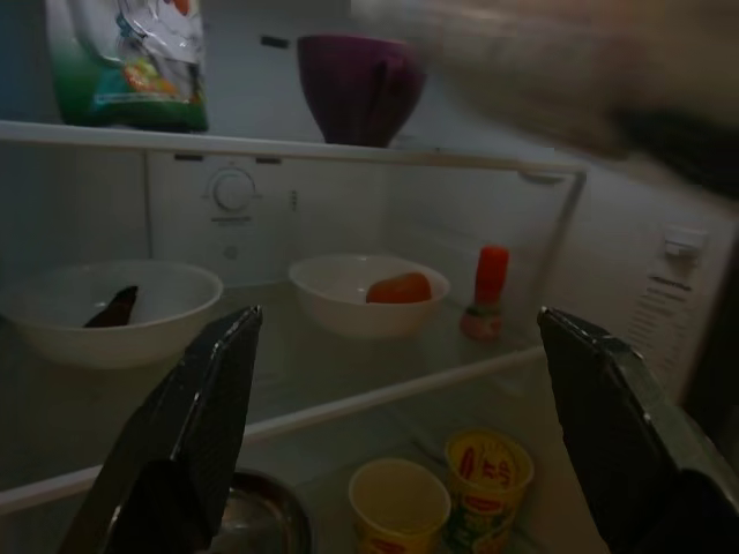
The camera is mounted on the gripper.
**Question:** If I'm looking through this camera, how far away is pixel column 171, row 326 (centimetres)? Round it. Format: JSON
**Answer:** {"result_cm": 33}

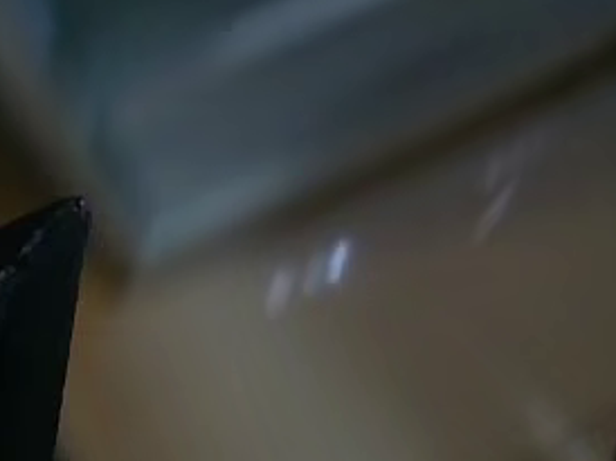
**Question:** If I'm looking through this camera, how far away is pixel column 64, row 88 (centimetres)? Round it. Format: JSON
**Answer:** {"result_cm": 39}

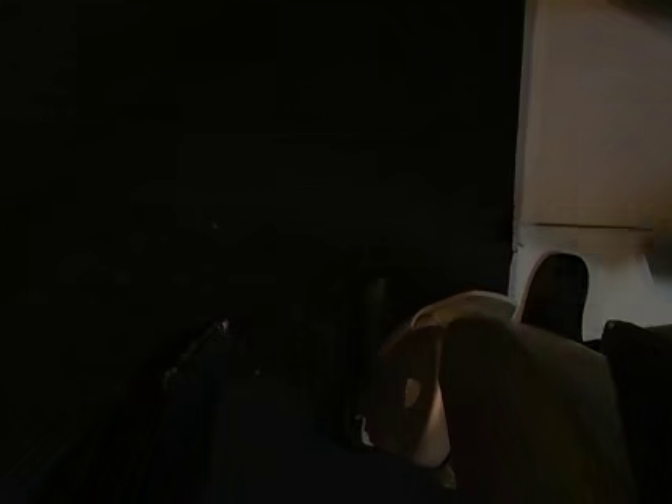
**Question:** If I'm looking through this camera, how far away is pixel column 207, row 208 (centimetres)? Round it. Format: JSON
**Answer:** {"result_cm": 59}

